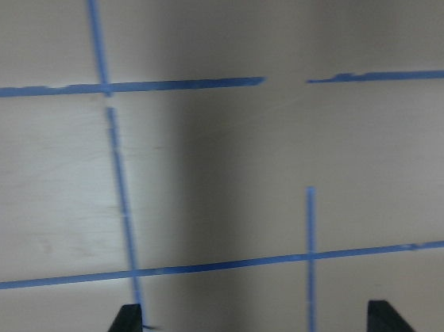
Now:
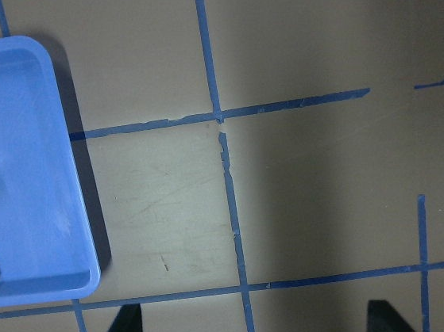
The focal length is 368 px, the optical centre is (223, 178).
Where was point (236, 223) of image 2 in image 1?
[125, 206]
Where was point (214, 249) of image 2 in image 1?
[99, 231]
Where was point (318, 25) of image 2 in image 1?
[216, 3]
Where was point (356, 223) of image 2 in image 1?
[247, 211]
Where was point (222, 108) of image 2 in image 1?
[110, 81]
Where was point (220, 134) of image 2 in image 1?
[108, 108]
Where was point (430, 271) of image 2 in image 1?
[316, 260]
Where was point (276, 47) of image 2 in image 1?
[172, 20]
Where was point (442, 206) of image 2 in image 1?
[330, 198]
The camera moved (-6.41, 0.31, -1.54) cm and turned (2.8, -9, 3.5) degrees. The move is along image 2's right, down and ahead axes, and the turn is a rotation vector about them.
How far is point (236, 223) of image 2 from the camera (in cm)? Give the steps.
Match in image 1: (125, 206)
Lens distortion: small
Without the rotation = (125, 206) rotated by (-2.8, 9, -3.5) degrees = (187, 227)
Shift in x = 187 − 236 = -49 px
Pixels from centre = 187 − 223 = -36 px
Depth = (focal length × move right − pixels from centre × move ahead) / shift = (368 × (-6.41) − (-36) × (-1.54)) / (-49) = (-2358.88 − 55.44) / (-49) = -2414.32 / (-49) = 49.3 cm
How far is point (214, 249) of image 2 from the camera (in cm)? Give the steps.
Match in image 1: (99, 231)
Lens distortion: small
Without the rotation = (99, 231) rotated by (-2.8, 9, -3.5) degrees = (164, 253)
Shift in x = 164 − 214 = -50 px
Pixels from centre = 164 − 223 = -59 px
Depth = (focal length × move right − pixels from centre × move ahead) / shift = (368 × (-6.41) − (-59) × (-1.54)) / (-50) = (-2358.88 − 90.86) / (-50) = -2449.74 / (-50) = 49.0 cm
